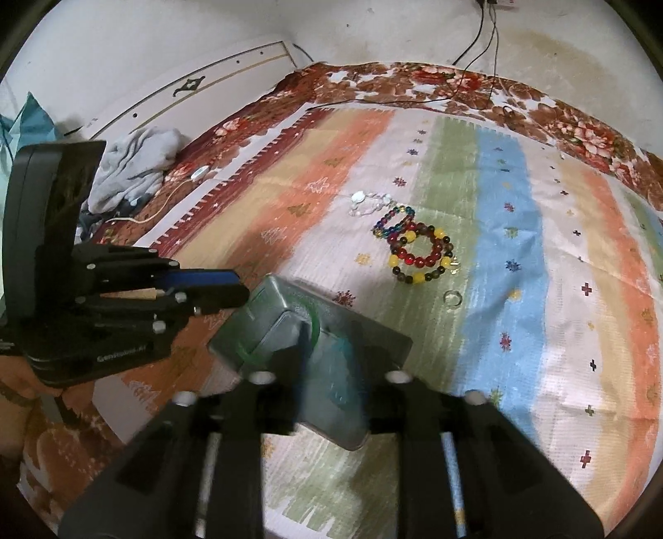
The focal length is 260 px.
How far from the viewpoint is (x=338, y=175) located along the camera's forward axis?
1.417 feet

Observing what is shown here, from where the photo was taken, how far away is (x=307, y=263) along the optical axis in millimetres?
316

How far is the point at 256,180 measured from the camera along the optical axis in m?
0.467

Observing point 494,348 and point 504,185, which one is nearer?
point 494,348

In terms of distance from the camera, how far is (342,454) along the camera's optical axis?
0.593 ft

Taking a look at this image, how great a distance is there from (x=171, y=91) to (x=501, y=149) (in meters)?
1.037

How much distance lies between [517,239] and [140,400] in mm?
510

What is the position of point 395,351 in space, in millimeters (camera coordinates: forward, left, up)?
(178, -48, -62)

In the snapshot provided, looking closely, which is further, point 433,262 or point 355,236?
point 355,236

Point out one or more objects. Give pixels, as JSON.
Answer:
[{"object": "red-and-yellow bead bracelet", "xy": [422, 255]}, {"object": "small ring", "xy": [451, 299]}]

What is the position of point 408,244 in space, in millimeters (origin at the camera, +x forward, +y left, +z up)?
(318, -100, 31)

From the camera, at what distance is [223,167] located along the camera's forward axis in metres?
0.530

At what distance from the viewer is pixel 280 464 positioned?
17.8cm

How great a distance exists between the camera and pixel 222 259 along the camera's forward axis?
1.112 feet

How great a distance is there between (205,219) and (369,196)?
287 mm

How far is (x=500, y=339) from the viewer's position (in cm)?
21.7

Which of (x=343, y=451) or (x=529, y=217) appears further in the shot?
(x=529, y=217)

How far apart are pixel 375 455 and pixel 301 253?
0.249m
